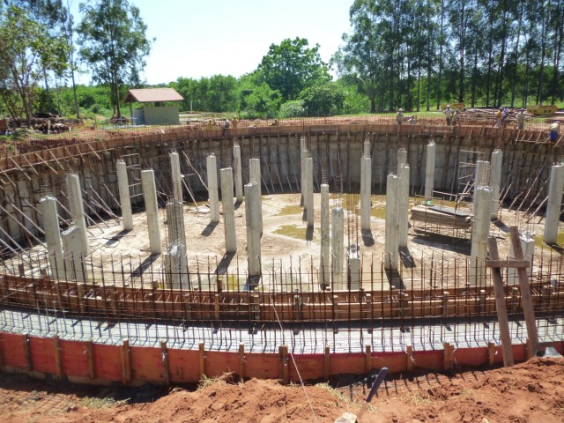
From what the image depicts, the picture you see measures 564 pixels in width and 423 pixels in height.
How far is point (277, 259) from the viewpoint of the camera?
18.9 m

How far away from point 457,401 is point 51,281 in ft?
34.0

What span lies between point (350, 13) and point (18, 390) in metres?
42.8

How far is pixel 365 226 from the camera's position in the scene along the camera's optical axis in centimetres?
2212

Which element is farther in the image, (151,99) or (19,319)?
(151,99)

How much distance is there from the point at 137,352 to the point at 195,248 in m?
9.47

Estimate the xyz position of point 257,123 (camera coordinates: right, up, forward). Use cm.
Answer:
(-167, 604, 3462)

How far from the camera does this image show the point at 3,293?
13500 mm

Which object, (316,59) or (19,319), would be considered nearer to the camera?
(19,319)

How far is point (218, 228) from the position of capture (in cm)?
2300

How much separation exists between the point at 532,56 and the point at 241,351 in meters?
42.1

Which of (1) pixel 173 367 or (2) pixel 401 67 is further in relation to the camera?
(2) pixel 401 67

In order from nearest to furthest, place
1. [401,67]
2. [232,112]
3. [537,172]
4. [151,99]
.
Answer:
[537,172], [151,99], [401,67], [232,112]

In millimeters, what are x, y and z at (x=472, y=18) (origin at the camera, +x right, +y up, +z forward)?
(16335, 16561, 43031)

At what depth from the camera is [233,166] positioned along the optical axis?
29719mm

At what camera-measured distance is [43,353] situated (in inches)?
462

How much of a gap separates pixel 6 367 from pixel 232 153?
20.7 metres

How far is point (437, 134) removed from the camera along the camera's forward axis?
96.6 ft

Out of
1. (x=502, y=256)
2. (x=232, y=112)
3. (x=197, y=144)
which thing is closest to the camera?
(x=502, y=256)

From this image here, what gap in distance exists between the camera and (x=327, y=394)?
9.69 meters

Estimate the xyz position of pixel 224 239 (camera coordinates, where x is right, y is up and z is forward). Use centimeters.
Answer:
(-247, -119, 2152)

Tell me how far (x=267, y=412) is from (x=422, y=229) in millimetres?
14506

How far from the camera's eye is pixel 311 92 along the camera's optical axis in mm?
46875
